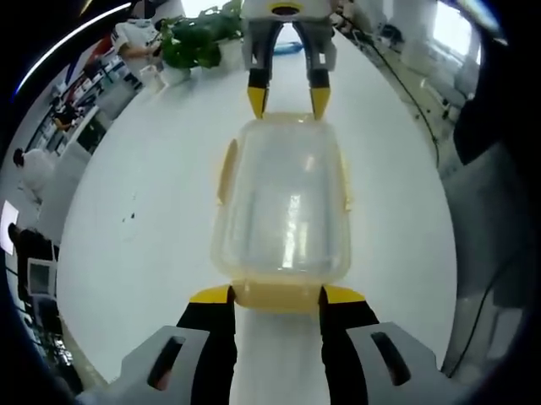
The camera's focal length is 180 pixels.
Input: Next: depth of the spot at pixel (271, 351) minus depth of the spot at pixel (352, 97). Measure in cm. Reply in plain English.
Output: -17.6 cm, approximately.
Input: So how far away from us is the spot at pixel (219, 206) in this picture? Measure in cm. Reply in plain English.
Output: Approximately 22.7 cm.
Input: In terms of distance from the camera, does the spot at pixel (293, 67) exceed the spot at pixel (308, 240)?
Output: yes
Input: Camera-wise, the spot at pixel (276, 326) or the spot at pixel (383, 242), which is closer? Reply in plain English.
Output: Should be the spot at pixel (276, 326).
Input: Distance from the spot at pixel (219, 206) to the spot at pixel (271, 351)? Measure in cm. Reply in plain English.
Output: 20.0 cm or so.
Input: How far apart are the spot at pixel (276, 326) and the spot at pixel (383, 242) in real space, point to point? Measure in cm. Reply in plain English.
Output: It's about 17.2 cm.
